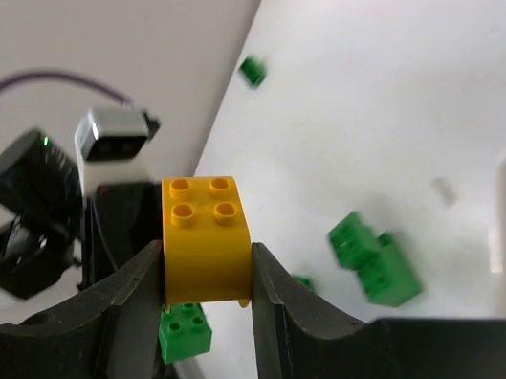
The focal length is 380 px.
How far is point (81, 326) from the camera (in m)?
0.07
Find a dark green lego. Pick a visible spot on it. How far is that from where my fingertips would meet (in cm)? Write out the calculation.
Where the fingertips would meet: at (207, 250), depth ≈ 14.9 cm
Dark green lego: at (389, 280), depth ≈ 30.3 cm
Ahead = object depth − fingertip depth = 30.3 − 14.9 = 15.4 cm
Right of the fingertips ≈ 14.1 cm
Down from the fingertips ≈ 4.5 cm
Straight-line distance = √(ahead² + right² + down²) = √(15.4² + 14.1² + 4.5²) = 21.4 cm
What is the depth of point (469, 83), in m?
0.33
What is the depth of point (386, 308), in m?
0.34
